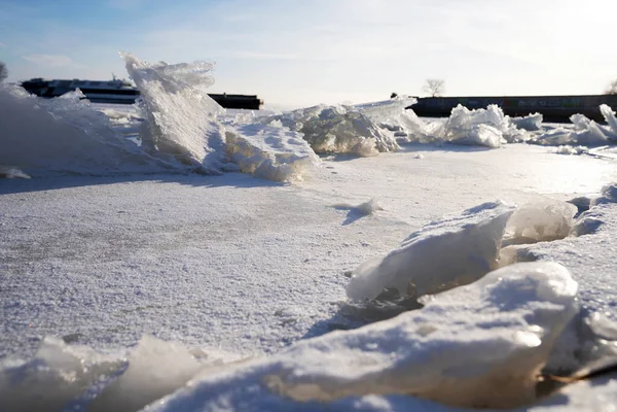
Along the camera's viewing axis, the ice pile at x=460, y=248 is 127.4 centimetres out.
